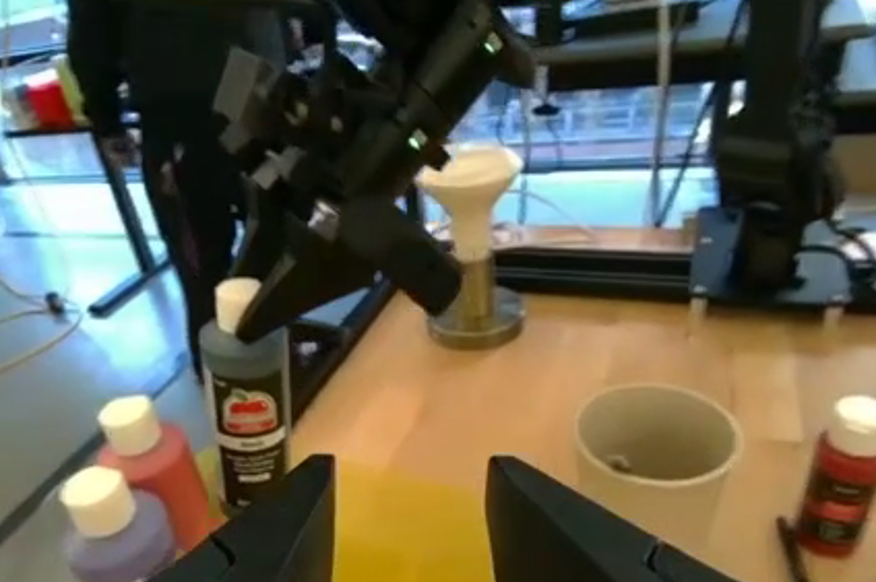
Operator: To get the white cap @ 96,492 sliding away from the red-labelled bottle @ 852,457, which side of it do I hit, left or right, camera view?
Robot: right
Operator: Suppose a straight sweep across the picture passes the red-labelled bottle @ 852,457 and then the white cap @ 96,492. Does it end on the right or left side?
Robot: left
